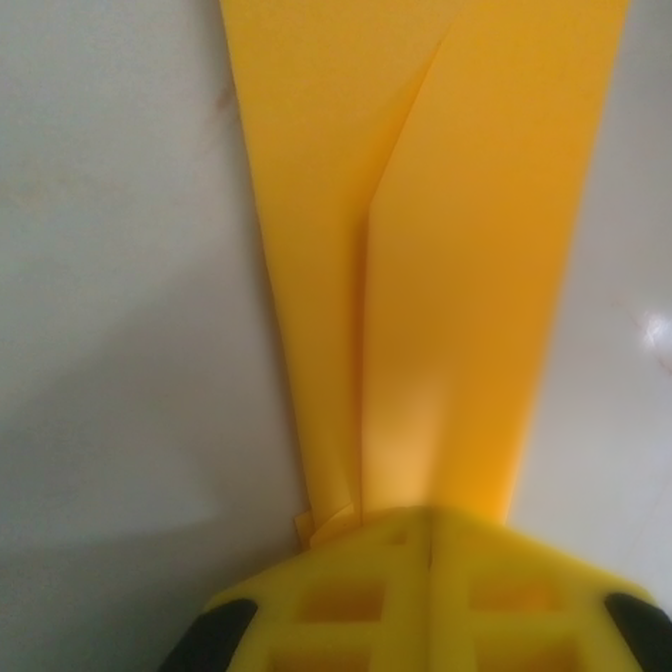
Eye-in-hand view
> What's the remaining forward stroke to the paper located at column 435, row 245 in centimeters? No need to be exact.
1 cm
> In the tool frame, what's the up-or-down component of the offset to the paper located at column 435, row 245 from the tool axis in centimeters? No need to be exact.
5 cm up
